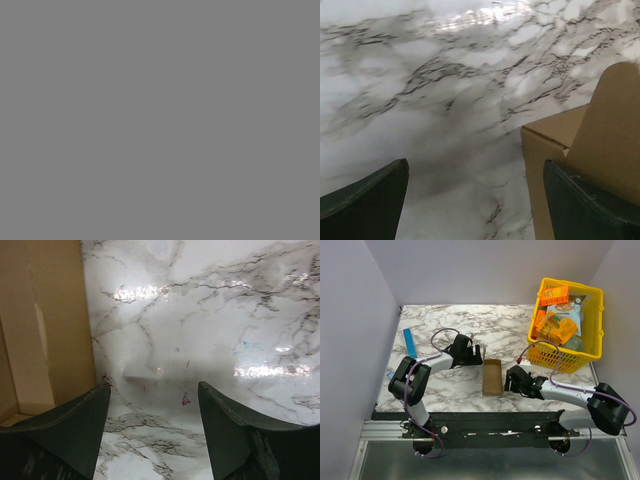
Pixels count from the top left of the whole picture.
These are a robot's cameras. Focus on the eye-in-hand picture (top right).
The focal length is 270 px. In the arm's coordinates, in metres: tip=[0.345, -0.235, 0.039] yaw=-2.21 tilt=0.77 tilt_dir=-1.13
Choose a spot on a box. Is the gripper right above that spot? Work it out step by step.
Box: pixel (638, 136)
Where the gripper would land: (461, 154)
Gap right in the picture: about 0.038 m
Gap up in the picture: about 0.027 m
Picture right, in the arm's axes = (cos(yaw), sin(yaw)) = (cos(-2.21), sin(-2.21)) = (-0.597, -0.803)
Picture up, in the arm's axes = (-sin(yaw), cos(yaw)) = (0.803, -0.597)
Move = gap right * picture right + gap up * picture up = 0.038 * (-0.597, -0.803) + 0.027 * (0.803, -0.597) = (-0.001, -0.047) m
Goal = tip + move = (0.345, -0.235) + (-0.001, -0.047) = (0.344, -0.282) m
Length of the move = sqrt((-0.001)^2 + (-0.047)^2) = 0.047 m
Lined up (within 0.02 m)? 0.047 >= 0.02, so no
